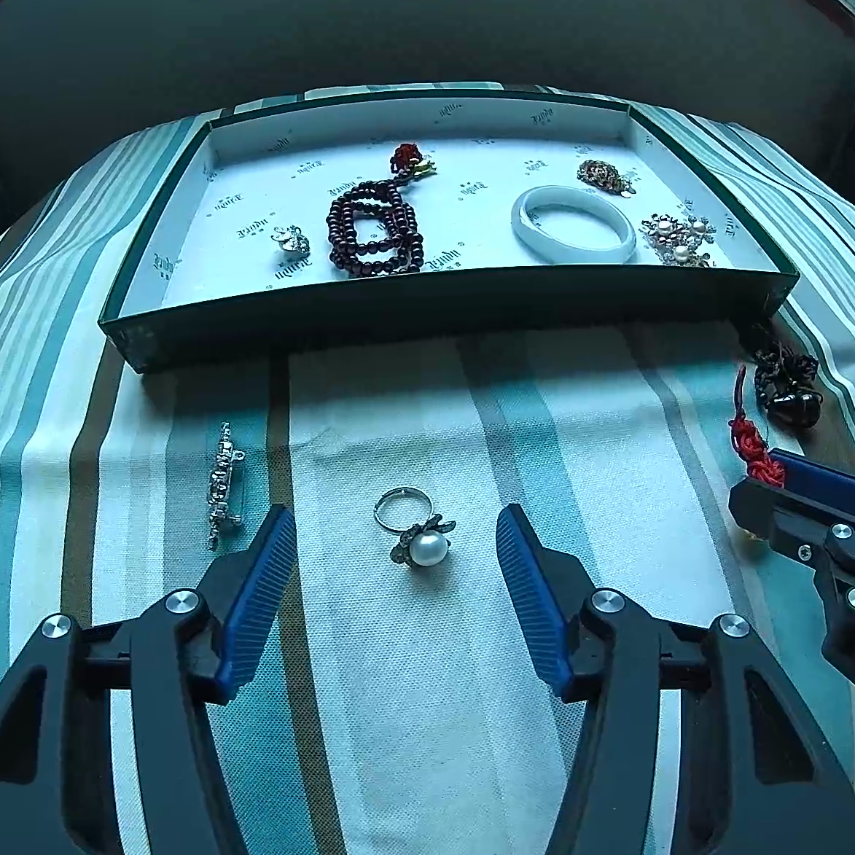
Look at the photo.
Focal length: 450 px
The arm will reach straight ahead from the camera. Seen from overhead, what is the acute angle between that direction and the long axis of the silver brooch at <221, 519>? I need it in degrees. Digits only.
6
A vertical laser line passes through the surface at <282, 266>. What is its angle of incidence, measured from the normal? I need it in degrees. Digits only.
0
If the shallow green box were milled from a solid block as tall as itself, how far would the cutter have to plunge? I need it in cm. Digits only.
3.4
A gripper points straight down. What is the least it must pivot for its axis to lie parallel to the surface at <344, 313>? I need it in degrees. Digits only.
4
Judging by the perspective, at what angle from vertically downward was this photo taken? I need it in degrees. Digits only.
30
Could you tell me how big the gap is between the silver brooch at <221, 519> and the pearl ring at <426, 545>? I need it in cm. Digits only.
4.4
